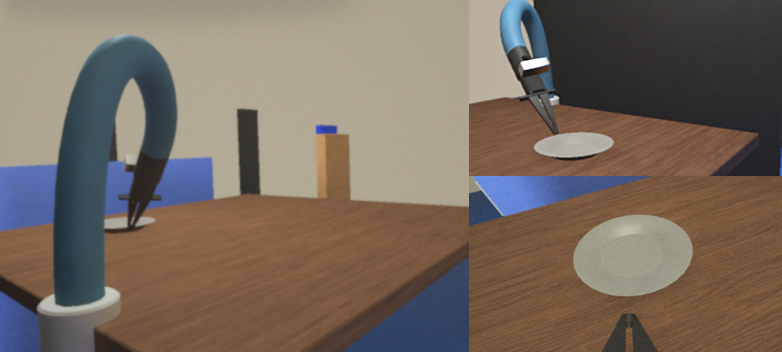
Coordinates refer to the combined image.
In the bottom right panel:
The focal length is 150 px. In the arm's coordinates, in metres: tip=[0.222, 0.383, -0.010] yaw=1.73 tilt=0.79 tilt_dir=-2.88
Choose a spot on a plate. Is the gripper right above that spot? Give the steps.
Plate: at (633, 255)
Going straight down, the gripper lands at: (630, 322)
Error right in the picture ~ 0.008 m
Error up in the picture ~ 0.095 m
Picture right, in the arm's axes = (cos(yaw), sin(yaw)) = (cos(1.73), sin(1.73)) = (-0.159, 0.987)
Picture up, in the arm's axes = (-sin(yaw), cos(yaw)) = (-0.987, -0.159)
Move = error right * picture right + error up * picture up = 0.008 * (-0.159, 0.987) + 0.095 * (-0.987, -0.159) = (-0.095, -0.007) m
New position = tip + move = (0.222, 0.383) + (-0.095, -0.007) = (0.127, 0.376) m
Length of the move = sqrt((-0.095)**2 + (-0.007)**2) = 0.095 m
Lined up (within 0.02 m)? 0.095 >= 0.02, so no
